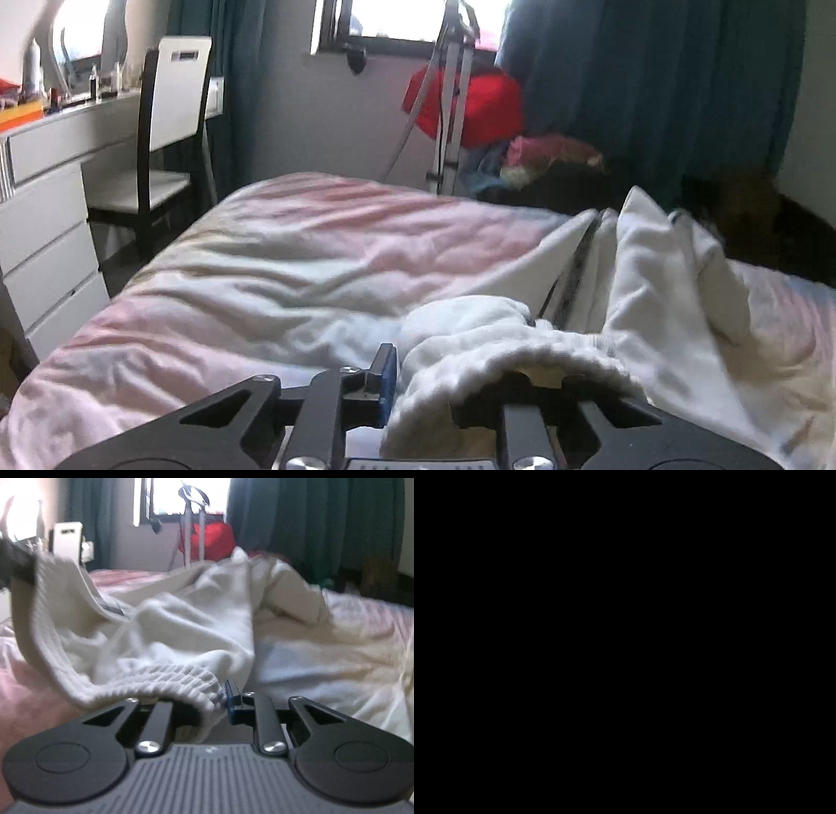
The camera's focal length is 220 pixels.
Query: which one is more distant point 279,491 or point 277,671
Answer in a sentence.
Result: Out of point 279,491 and point 277,671, the one further from the camera is point 279,491.
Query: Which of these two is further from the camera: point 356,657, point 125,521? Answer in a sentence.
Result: Of point 356,657 and point 125,521, the more distant from the viewpoint is point 125,521.
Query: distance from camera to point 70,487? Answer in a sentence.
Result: Looking through the camera, point 70,487 is about 4.3 ft away.
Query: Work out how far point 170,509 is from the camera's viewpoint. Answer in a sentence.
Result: The camera sees point 170,509 at a depth of 5.0 ft.
